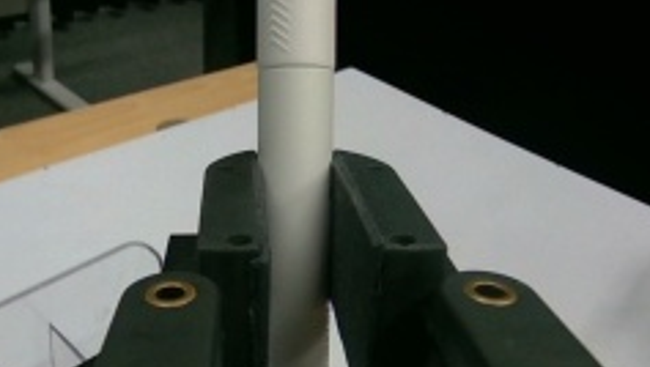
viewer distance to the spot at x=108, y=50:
222.3 cm
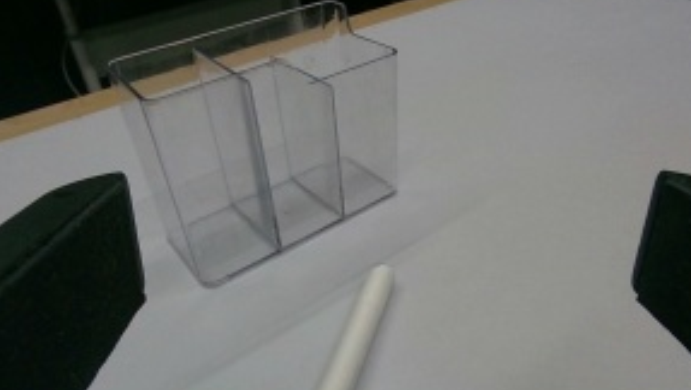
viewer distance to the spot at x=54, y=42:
170.4 cm
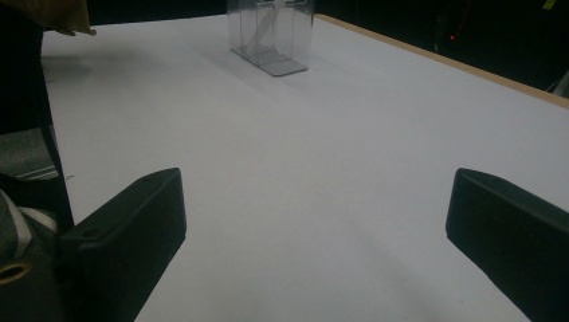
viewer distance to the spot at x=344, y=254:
17.7 cm
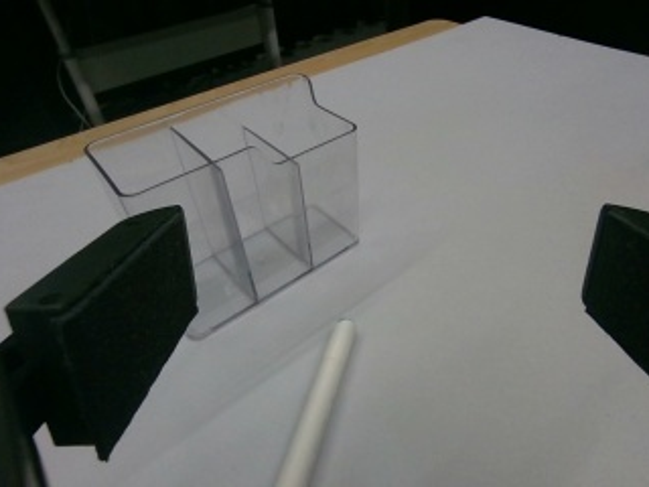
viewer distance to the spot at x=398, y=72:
52.5 cm
